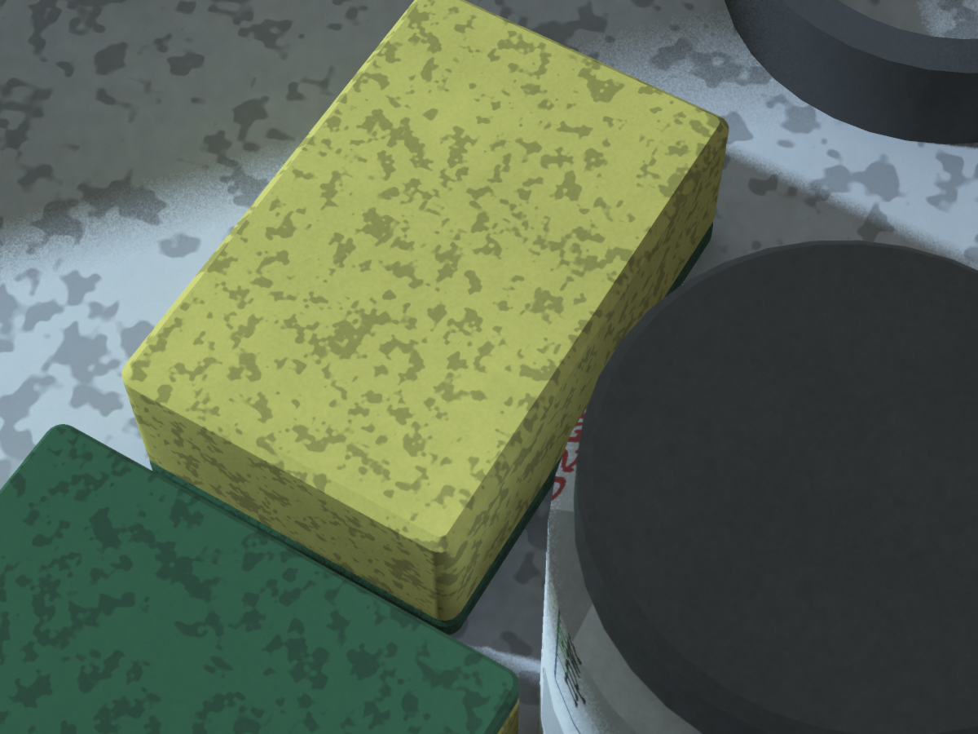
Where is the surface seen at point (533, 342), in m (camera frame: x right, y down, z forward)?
(0.008, -0.004, 0.351)

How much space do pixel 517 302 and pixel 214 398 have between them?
2.25 inches

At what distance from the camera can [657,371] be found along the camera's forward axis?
26.3 cm

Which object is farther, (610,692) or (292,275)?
(292,275)

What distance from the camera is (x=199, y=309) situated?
355 millimetres

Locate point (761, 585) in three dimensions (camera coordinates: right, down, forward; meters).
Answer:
(0.034, 0.027, 0.247)

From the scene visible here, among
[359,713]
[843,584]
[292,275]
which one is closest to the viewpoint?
[843,584]

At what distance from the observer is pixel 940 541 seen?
9.85 inches

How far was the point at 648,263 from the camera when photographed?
0.366 metres

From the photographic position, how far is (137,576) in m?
0.331

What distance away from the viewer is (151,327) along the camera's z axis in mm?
399

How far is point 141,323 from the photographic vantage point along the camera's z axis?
1.311 ft

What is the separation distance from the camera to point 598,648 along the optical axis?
262 mm

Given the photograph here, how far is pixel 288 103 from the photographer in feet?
1.405

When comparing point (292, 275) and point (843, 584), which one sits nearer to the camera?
point (843, 584)

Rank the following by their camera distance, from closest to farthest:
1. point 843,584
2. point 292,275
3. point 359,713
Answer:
point 843,584 → point 359,713 → point 292,275

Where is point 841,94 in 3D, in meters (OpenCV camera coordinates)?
(0.075, -0.058, 0.418)

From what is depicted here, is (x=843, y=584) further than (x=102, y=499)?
No

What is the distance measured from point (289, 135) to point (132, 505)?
115mm

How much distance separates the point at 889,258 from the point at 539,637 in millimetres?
122

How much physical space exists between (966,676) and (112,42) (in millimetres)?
266

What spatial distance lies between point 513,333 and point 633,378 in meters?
0.091

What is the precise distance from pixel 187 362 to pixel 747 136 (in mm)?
141
